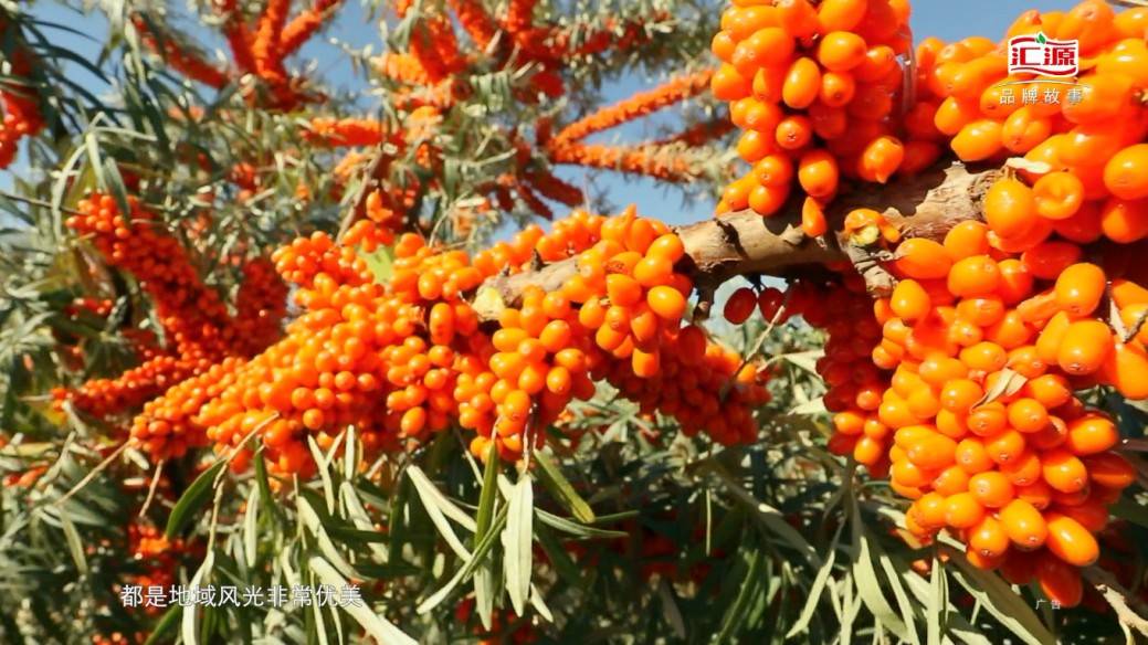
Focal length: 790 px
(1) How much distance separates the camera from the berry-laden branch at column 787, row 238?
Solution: 6.9 in
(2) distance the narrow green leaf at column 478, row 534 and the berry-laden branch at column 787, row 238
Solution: 4.0 in
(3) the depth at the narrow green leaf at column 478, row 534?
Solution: 7.6 in
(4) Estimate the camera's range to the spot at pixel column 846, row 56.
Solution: 5.9 in
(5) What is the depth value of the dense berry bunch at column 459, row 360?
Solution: 8.5 in
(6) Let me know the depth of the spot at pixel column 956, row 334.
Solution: 6.2 in
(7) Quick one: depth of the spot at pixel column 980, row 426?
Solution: 5.8 in
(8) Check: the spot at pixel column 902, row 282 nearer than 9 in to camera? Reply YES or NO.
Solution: YES
